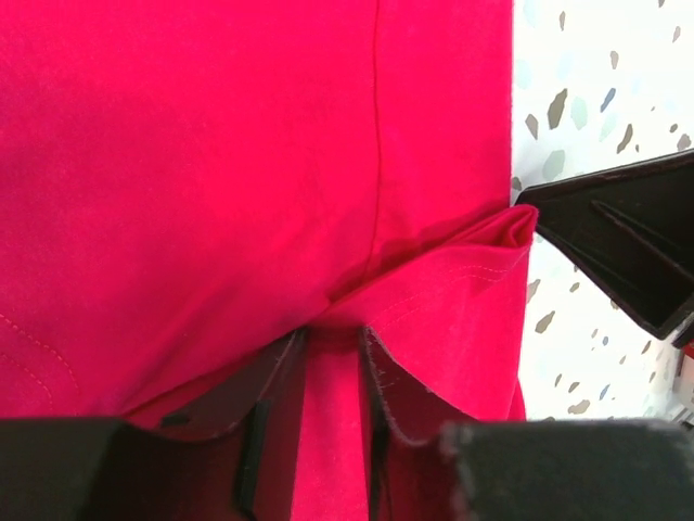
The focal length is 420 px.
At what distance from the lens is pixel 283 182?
0.13 metres

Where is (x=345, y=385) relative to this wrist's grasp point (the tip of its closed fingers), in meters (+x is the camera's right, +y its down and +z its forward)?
(0.005, 0.023, 0.015)

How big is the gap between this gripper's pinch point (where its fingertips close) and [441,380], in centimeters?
6.5

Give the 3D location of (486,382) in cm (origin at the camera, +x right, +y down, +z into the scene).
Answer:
(6.5, 5.8, 20.7)

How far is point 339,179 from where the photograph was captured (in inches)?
5.56

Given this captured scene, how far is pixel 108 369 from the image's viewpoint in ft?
0.38

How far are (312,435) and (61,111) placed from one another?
0.13 metres

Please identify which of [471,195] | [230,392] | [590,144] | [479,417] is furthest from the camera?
[590,144]

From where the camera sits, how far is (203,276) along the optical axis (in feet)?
0.41

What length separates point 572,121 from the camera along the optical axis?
216mm

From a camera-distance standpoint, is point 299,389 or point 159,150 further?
point 299,389

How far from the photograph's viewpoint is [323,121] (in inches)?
5.29

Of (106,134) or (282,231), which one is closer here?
(106,134)

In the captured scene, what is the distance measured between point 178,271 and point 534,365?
0.22m

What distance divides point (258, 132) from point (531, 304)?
0.596 feet

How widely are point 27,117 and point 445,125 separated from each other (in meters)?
0.13

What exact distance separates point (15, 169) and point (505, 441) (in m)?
0.12

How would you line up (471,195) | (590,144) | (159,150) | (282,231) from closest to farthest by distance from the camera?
1. (159,150)
2. (282,231)
3. (471,195)
4. (590,144)

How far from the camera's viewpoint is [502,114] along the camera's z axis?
0.573 ft

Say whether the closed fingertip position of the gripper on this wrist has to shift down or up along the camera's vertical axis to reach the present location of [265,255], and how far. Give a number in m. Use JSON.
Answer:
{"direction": "up", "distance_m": 0.027}

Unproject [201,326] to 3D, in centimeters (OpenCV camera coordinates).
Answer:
(-4.6, 1.9, 12.6)

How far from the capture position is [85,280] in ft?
0.35

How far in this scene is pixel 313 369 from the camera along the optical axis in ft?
0.51

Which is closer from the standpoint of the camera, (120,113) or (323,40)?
(120,113)

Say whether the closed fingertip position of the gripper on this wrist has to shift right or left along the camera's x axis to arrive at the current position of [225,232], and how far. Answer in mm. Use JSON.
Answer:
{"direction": "left", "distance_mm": 30}

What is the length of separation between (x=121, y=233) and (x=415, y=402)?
8.6 cm

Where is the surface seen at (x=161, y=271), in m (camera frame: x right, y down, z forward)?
(-0.054, 0.002, 0.118)
